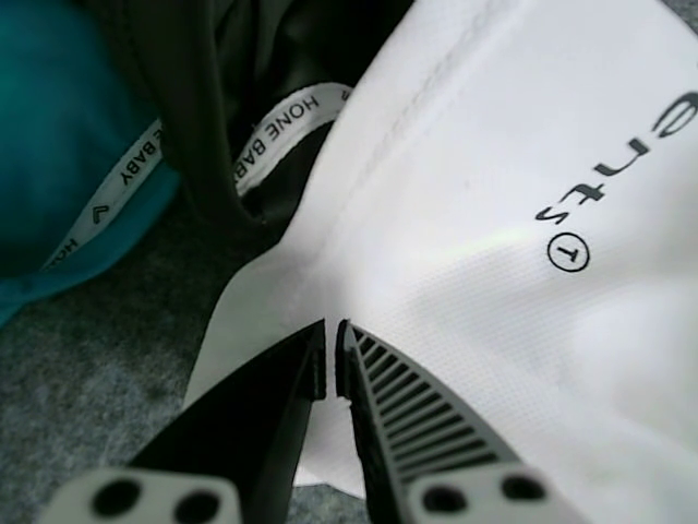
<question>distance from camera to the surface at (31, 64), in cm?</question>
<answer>12.8 centimeters</answer>
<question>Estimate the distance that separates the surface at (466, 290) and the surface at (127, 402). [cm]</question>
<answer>10.0 centimeters</answer>
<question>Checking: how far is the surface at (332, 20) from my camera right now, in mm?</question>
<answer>120 millimeters</answer>
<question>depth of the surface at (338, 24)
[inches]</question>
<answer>4.8 inches</answer>
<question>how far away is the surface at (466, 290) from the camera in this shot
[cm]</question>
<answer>14.1 centimeters</answer>
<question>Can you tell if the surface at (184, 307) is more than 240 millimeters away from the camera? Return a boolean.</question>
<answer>false</answer>
